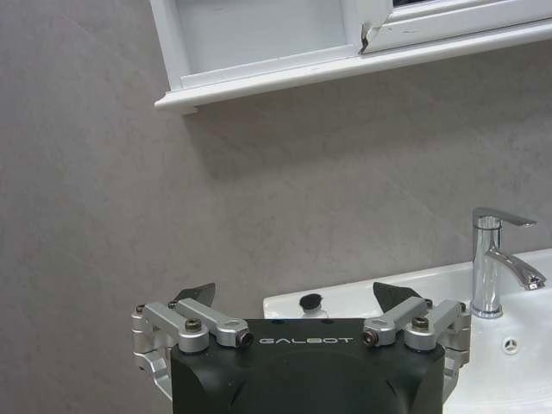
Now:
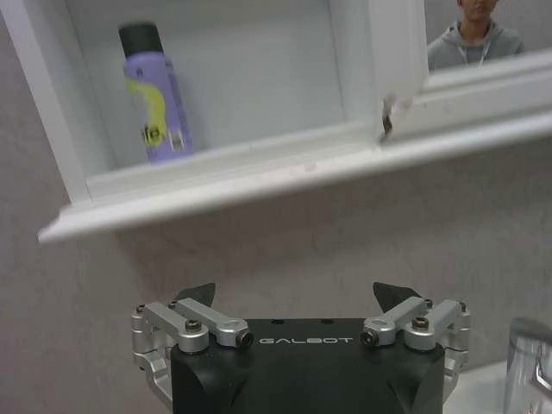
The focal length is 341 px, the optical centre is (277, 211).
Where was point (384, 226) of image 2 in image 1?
[378, 137]
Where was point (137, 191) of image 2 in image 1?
[209, 83]
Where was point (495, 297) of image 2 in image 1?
[472, 204]
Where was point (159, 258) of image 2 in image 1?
[217, 152]
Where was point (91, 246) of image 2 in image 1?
[173, 141]
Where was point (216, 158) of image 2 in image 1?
[257, 64]
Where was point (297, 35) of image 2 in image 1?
out of view
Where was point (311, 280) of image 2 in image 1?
[323, 176]
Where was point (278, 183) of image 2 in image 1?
[294, 76]
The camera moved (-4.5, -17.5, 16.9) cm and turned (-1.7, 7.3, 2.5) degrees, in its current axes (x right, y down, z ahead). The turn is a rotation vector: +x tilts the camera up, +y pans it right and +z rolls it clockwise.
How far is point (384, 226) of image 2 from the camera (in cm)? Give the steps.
Match in image 1: (378, 137)
Lens distortion: small
Corrected for the turn = (378, 137) rotated by (1.7, -7.3, -2.5) degrees = (329, 125)
Shift in y = 125 - 226 = -101 px
Pixels from centre = 125 - 211 = -86 px
Depth = (focal length * move down - pixels from centre * move ahead) / shift = (341 * (-17.5) - (-86) * 16.9) / (-101) = (-5967.5 - (-1453.4)) / (-101) = -4514.1 / (-101) = 44.7 cm
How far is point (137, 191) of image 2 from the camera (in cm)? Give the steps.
Match in image 1: (209, 83)
Lens distortion: small
Corrected for the turn = (209, 83) rotated by (1.7, -7.3, -2.5) degrees = (155, 71)
Shift in y = 71 - 191 = -120 px
Pixels from centre = 71 - 211 = -140 px
Depth = (focal length * move down - pixels from centre * move ahead) / shift = (341 * (-17.5) - (-140) * 16.9) / (-120) = (-5967.5 - (-2366)) / (-120) = -3601.5 / (-120) = 30.0 cm
